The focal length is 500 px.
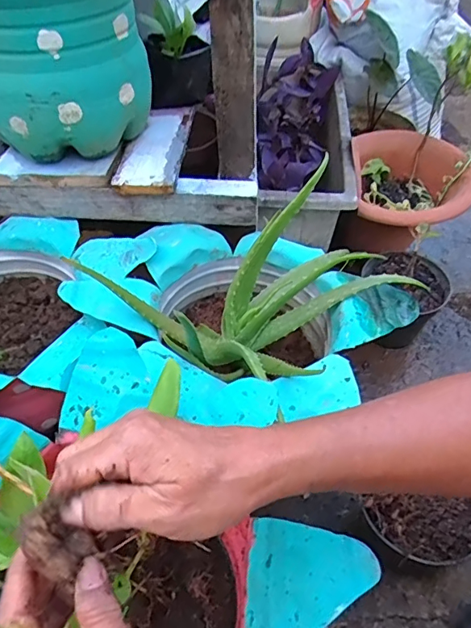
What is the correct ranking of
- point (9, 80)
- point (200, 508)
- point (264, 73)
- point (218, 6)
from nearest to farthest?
1. point (200, 508)
2. point (218, 6)
3. point (9, 80)
4. point (264, 73)

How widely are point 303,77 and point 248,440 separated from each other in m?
1.046

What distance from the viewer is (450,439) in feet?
0.909

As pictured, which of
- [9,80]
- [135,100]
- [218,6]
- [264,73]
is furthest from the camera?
[264,73]

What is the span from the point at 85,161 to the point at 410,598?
0.729m

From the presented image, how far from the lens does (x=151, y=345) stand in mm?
587

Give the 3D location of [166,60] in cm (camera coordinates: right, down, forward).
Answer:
(-11.3, -41.3, 81.1)

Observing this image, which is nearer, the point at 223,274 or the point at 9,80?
the point at 9,80

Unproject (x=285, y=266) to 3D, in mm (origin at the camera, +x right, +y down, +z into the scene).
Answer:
(74, -69, 726)

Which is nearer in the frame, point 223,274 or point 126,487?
point 126,487

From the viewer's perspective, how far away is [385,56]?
103.1cm

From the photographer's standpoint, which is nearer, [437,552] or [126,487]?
[126,487]

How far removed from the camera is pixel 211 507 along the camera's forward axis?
0.782 feet

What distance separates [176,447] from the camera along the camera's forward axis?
24.3 cm

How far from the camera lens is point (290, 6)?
1288 millimetres

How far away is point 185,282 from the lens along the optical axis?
721 mm

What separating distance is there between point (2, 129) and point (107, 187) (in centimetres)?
15.7

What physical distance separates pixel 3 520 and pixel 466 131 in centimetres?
164.1

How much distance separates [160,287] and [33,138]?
0.859 ft

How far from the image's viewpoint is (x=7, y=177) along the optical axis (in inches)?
28.26

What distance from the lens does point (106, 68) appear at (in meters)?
0.651

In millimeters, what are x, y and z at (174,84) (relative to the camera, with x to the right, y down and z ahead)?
(-103, -389, 840)

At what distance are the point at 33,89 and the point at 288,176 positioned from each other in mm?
443
